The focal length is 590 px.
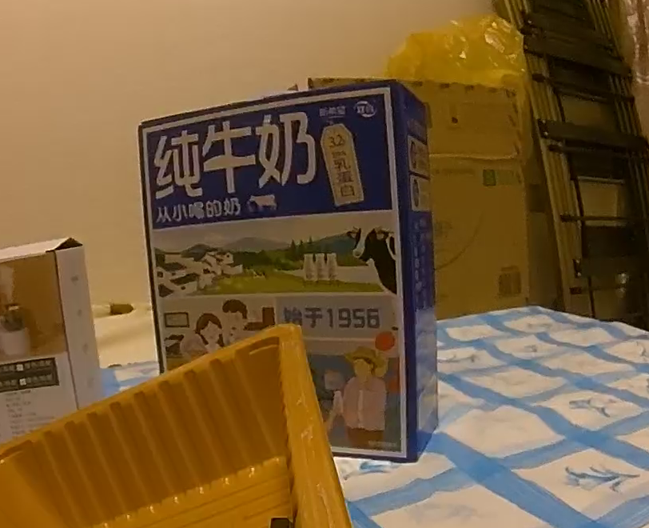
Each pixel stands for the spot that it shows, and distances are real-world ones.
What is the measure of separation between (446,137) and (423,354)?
0.60 m

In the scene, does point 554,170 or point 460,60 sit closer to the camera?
point 460,60

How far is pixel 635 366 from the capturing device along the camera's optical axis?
64.8 cm

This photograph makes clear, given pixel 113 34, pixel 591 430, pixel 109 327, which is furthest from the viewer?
pixel 113 34

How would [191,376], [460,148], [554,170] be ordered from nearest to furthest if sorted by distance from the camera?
1. [191,376]
2. [460,148]
3. [554,170]

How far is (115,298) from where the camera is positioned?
1.29 m

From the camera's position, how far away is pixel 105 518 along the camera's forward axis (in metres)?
0.30

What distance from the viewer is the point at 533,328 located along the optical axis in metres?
0.87

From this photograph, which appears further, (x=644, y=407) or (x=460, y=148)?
(x=460, y=148)

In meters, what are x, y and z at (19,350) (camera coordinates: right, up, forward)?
(-0.262, -0.065, 0.464)

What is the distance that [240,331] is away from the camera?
47.5 centimetres

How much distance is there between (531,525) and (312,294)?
0.753 feet

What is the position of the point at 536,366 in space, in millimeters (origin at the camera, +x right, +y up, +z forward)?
(250, -113, 666)

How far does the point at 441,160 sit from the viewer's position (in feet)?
3.14

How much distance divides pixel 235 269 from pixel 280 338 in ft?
0.63

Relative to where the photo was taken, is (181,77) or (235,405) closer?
(235,405)

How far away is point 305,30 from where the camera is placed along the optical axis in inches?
56.64

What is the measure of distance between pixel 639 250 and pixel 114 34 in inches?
62.16

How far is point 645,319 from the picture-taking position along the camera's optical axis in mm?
1710

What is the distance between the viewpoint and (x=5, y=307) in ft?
1.51

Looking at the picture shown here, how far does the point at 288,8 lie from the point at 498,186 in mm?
759

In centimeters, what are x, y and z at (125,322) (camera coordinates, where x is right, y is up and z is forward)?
(-39.8, -10.9, 115.3)

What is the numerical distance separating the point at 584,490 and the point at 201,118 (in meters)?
0.40
